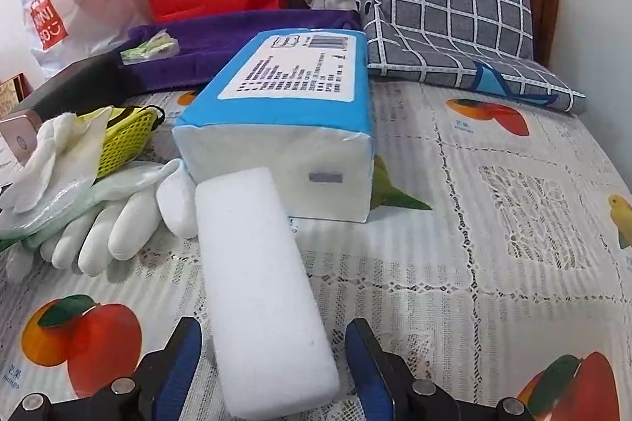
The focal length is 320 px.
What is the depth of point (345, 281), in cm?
14.0
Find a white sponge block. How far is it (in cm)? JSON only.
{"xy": [276, 366], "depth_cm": 8.8}
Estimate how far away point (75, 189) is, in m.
0.134
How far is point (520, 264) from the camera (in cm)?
13.0
